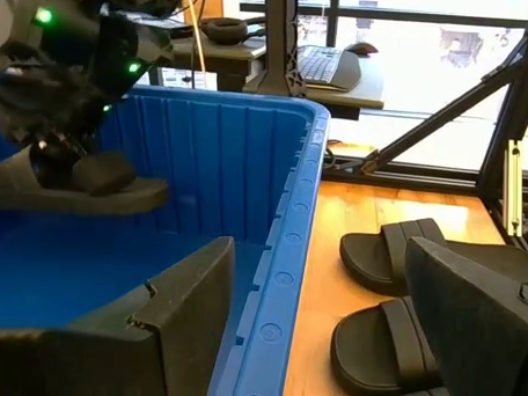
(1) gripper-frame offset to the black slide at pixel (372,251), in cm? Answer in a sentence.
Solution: You'd move 10.5 centimetres to the right, 19.0 centimetres down and 34.5 centimetres forward.
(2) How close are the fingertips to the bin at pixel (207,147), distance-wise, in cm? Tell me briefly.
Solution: About 29.1 centimetres straight-line.
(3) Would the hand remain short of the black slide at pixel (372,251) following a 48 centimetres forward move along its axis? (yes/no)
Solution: No
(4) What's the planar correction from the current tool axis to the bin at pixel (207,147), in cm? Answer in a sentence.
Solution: The alignment correction needed for the bin at pixel (207,147) in the tool frame is 8.9 centimetres to the left and 3.2 centimetres down.
